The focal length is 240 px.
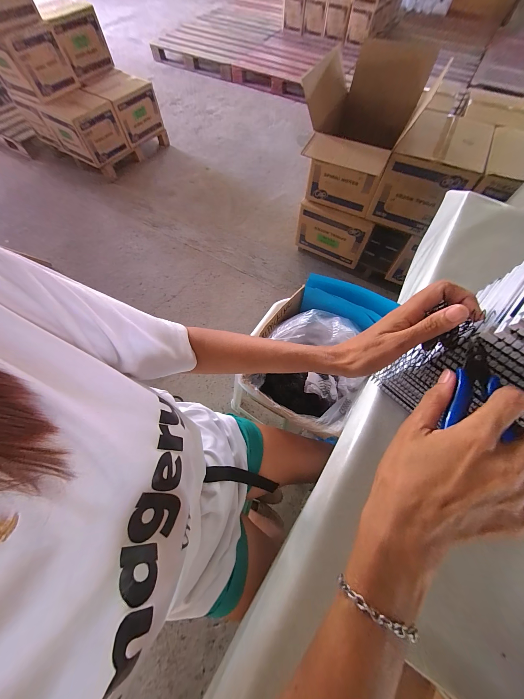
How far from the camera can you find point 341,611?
0.523 feet

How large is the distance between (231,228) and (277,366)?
1582 millimetres

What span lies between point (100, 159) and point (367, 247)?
71.60 inches

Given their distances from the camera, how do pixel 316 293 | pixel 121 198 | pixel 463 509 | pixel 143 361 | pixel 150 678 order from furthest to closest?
pixel 121 198 > pixel 150 678 > pixel 316 293 > pixel 143 361 > pixel 463 509

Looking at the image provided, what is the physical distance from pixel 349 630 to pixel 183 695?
3.936 ft

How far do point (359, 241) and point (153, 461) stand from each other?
1331 millimetres

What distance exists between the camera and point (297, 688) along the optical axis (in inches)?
6.10

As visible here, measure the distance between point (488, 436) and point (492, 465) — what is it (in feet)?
0.060

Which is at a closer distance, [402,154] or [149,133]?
[402,154]

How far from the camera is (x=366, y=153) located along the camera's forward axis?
2.751 feet

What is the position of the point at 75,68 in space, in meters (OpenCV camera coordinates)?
(-1.096, -1.652, 1.394)

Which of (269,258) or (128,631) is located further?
(269,258)

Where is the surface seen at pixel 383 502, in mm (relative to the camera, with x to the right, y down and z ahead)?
(92, 117, 180)

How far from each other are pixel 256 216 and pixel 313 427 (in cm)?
161.0

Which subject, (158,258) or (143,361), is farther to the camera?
(158,258)

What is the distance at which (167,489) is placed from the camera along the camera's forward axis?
228 mm

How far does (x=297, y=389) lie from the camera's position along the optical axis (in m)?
0.504

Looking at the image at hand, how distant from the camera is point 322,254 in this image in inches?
54.66

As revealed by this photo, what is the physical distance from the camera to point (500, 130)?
34.32 inches

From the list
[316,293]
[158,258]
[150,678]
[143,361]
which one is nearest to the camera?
[143,361]

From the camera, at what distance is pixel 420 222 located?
100.6 cm

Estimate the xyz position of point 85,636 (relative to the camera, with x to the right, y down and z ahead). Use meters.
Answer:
(-0.114, 0.186, 0.153)

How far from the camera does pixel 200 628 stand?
2.843 feet
